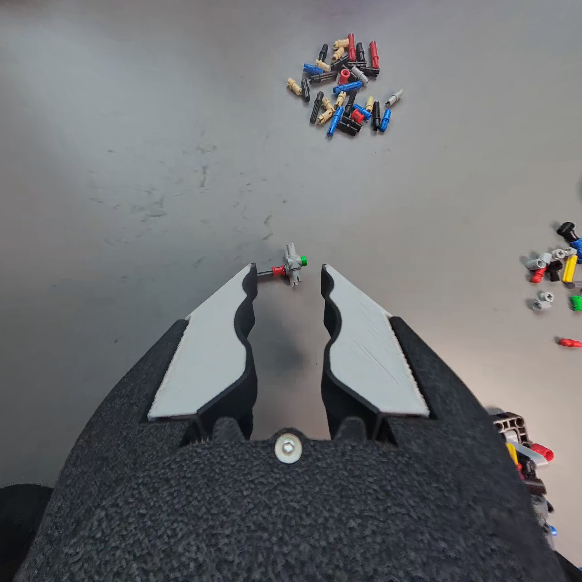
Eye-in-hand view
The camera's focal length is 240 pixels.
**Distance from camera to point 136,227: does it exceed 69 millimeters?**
Yes.

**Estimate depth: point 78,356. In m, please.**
0.147

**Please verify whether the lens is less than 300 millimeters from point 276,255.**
Yes.

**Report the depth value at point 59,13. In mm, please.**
174

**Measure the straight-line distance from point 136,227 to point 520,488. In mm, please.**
202

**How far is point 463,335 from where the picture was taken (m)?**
0.177

